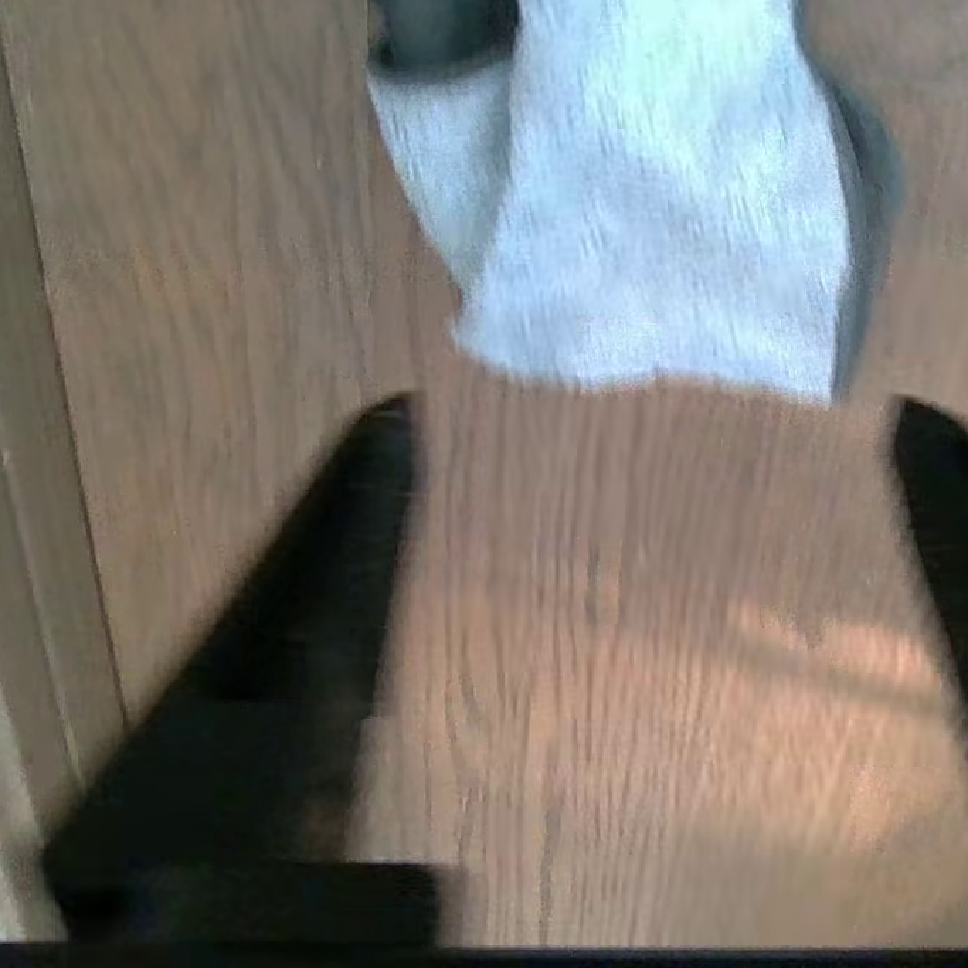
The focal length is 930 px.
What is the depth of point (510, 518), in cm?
32.5
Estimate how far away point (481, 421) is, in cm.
30.9
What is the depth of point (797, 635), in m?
0.336
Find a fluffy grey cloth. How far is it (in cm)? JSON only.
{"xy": [624, 155], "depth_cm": 21.7}
